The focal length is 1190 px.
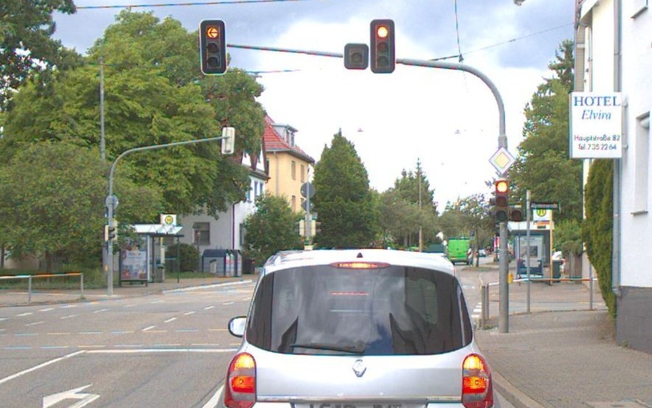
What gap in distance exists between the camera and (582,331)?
22.9 metres

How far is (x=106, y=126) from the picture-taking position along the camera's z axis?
224ft

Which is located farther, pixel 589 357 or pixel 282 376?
pixel 589 357

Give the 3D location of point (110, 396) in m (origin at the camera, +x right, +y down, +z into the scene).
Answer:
(-2.44, 2.08, 13.49)

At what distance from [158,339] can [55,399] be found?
32.3ft

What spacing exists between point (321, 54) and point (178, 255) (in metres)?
52.0

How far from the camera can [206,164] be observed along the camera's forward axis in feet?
223

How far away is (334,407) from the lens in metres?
6.40

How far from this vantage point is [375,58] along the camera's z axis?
79.6 feet

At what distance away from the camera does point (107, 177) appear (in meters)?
56.0

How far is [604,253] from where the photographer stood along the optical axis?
20019mm

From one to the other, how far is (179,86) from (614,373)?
57.8 metres

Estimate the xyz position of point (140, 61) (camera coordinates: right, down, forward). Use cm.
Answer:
(-1064, -779, 6945)

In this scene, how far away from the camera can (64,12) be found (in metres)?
33.6

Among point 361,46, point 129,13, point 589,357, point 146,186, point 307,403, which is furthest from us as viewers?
point 129,13

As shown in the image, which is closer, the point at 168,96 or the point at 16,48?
the point at 16,48

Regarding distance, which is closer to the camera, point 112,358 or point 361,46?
point 112,358

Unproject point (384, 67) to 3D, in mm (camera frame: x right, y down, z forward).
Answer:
(1198, -2645, 24277)

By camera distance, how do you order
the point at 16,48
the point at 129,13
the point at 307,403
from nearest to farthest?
the point at 307,403 < the point at 16,48 < the point at 129,13

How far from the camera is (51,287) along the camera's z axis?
5257 cm

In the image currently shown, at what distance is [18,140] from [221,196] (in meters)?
12.2

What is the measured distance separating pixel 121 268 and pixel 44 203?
5.96m

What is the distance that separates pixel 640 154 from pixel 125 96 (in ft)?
167
